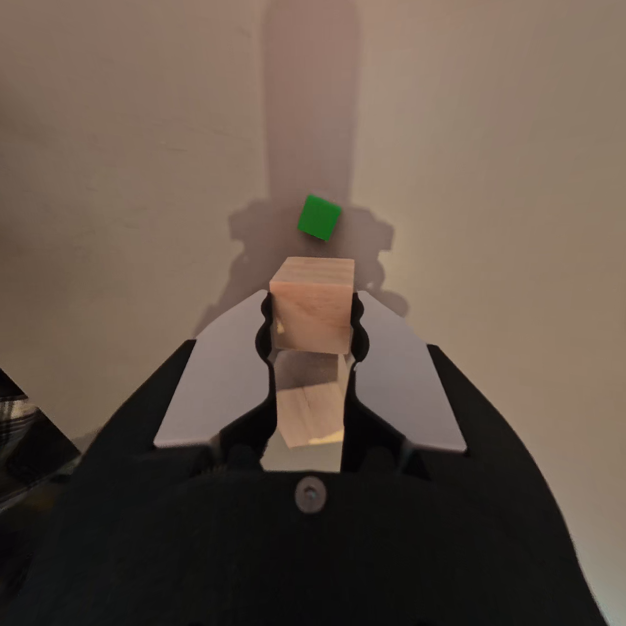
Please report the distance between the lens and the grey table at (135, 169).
16.4 cm

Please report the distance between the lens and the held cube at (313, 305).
12.5 cm

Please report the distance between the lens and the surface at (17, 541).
37.5 cm

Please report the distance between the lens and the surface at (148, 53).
13.9 cm

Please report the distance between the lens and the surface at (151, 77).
14.3 cm

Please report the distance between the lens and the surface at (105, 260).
19.3 cm

